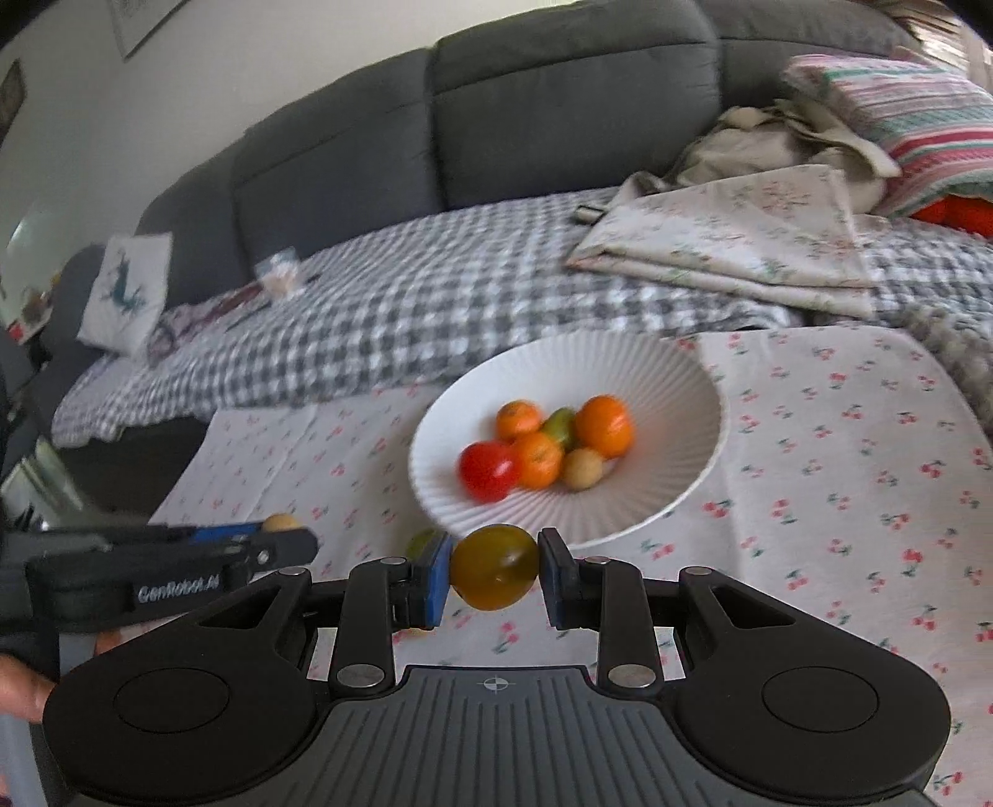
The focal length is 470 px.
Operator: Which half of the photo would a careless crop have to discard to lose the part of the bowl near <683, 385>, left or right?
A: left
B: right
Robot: B: right
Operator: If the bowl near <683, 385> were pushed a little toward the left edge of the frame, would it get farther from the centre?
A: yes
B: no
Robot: B: no
